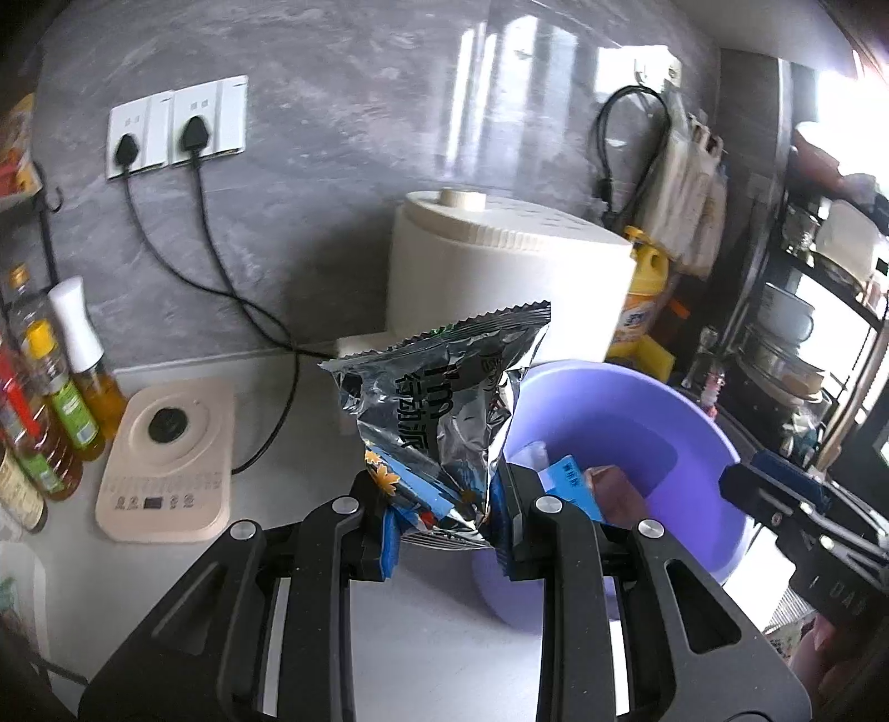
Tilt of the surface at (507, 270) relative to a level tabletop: 88°
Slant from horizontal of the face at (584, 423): 83°
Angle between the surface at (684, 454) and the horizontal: 86°
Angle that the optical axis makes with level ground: 35°
